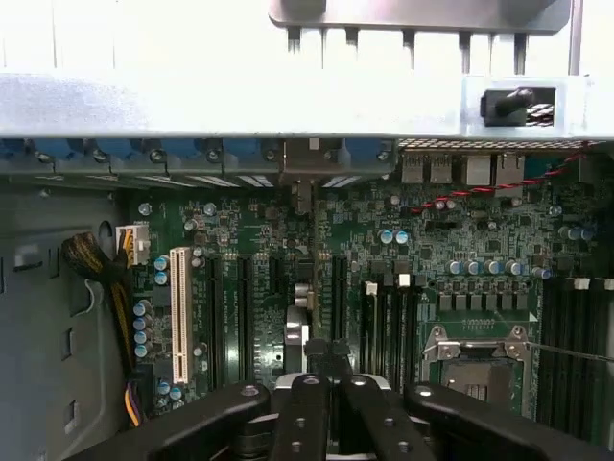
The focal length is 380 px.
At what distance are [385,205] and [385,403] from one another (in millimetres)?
164

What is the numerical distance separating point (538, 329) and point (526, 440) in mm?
208

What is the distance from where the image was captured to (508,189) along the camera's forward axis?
0.22m

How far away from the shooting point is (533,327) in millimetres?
256

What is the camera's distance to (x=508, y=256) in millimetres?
251

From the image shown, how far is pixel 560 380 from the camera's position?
25.7cm

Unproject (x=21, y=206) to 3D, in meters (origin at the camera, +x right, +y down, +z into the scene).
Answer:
(-0.120, -0.012, 0.157)

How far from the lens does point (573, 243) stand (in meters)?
0.25

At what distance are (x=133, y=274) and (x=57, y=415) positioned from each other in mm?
90

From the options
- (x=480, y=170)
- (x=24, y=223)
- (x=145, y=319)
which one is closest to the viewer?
(x=24, y=223)

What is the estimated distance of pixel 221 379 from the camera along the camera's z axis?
25.0 centimetres

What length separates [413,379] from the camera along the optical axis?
0.25 m

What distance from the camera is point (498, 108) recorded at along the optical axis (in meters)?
0.10

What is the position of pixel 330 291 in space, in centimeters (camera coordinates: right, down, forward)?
(1.6, 3.7, 24.8)

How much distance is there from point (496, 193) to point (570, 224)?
77 mm

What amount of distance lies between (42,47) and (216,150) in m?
0.21

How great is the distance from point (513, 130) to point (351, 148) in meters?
0.05

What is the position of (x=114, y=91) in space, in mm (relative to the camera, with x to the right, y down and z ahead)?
(-47, -35, 93)

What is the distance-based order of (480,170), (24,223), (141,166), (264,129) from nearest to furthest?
(264,129)
(141,166)
(24,223)
(480,170)

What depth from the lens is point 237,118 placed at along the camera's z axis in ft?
0.31

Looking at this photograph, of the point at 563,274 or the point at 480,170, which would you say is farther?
the point at 563,274

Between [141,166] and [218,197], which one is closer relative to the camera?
[141,166]

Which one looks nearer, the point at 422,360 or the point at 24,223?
the point at 24,223
